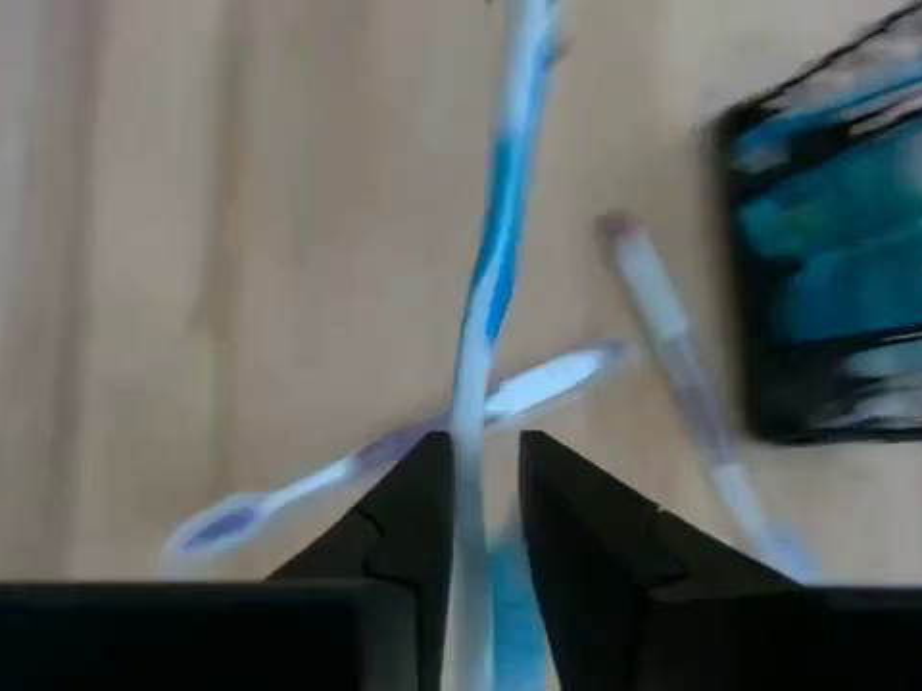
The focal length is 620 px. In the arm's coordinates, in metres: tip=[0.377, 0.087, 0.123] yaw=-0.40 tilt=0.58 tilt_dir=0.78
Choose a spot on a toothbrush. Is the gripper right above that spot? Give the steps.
Toothbrush: at (548, 384)
Where the gripper would land: (374, 454)
Gap right in the image ≈ 0.068 m
Gap up in the image ≈ 0.028 m
Image right, in the arm's axes = (cos(yaw), sin(yaw)) = (cos(-0.40), sin(-0.40)) = (0.921, -0.389)
Image up, in the arm's axes = (-sin(yaw), cos(yaw)) = (0.389, 0.921)
Move = gap right * image right + gap up * image up = 0.068 * (0.921, -0.389) + 0.028 * (0.389, 0.921) = (0.074, -0.001) m
Target = tip + move = (0.377, 0.087) + (0.074, -0.001) = (0.451, 0.086) m
Length of the move = sqrt(0.074^2 + (-0.001)^2) = 0.074 m
Lined up (within 0.02 m)? 0.074 >= 0.02, so no
